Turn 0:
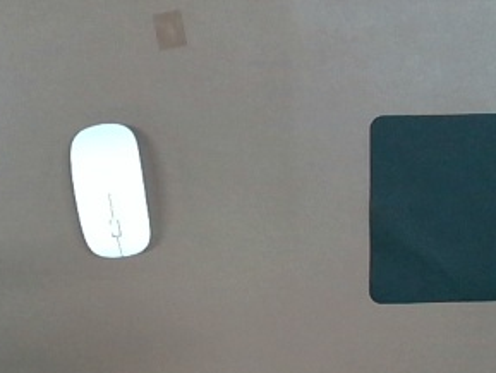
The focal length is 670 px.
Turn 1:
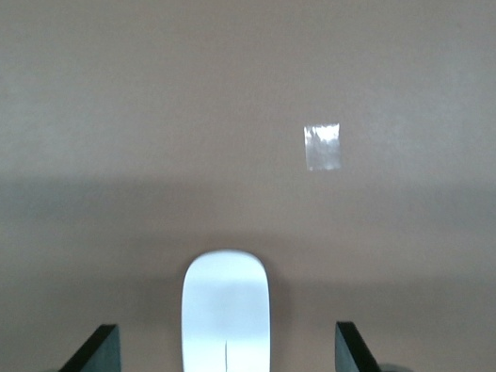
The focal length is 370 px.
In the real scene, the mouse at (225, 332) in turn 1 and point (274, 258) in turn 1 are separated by 5.9 cm, point to point.
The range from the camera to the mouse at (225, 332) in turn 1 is 24.1 cm.
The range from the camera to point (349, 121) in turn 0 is 56.9 cm.
